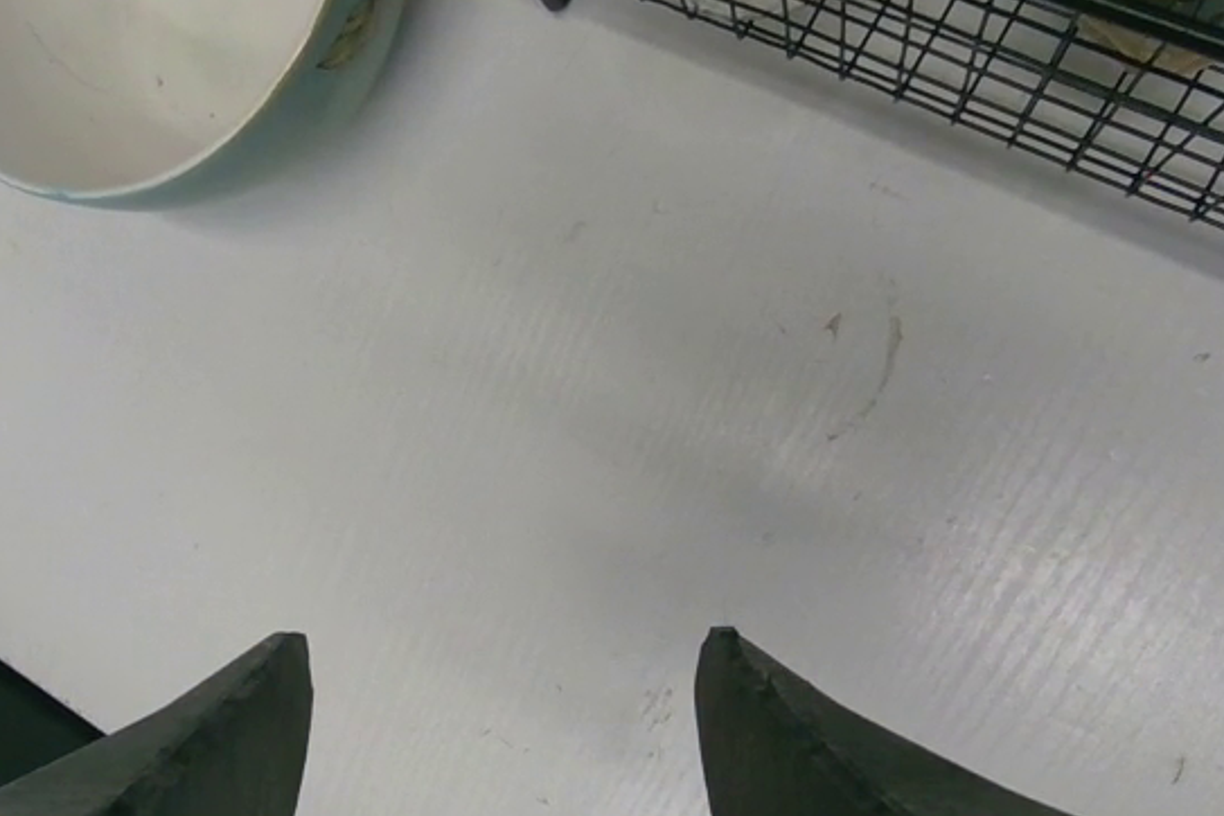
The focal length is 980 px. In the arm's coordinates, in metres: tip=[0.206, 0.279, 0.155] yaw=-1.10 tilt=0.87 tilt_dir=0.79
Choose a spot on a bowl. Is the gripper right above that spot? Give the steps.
Bowl: pixel (95, 86)
Where the gripper would land: (683, 565)
Offset right in the picture ~ -0.196 m
Offset up in the picture ~ 0.157 m
Picture right, in the arm's axes = (cos(yaw), sin(yaw)) = (cos(-1.10), sin(-1.10)) = (0.454, -0.891)
Picture up, in the arm's axes = (-sin(yaw), cos(yaw)) = (0.891, 0.454)
Move = offset right * picture right + offset up * picture up = -0.196 * (0.454, -0.891) + 0.157 * (0.891, 0.454) = (0.051, 0.246) m
New position = tip + move = (0.206, 0.279) + (0.051, 0.246) = (0.257, 0.525) m
Length of the move = sqrt(0.051**2 + 0.246**2) = 0.251 m
Lined up (within 0.02 m)? 0.251 >= 0.02, so no
